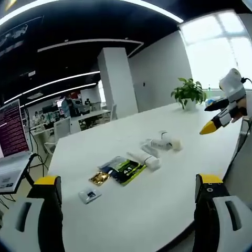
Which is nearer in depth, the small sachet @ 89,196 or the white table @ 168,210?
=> The white table.
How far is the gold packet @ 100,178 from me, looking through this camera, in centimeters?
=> 36.3 centimeters.
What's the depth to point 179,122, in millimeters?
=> 740 millimeters.
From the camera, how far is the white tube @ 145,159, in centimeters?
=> 38.2 centimeters.
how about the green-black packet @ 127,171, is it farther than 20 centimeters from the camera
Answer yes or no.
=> Yes.
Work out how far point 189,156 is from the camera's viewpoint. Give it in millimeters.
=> 363 millimeters.
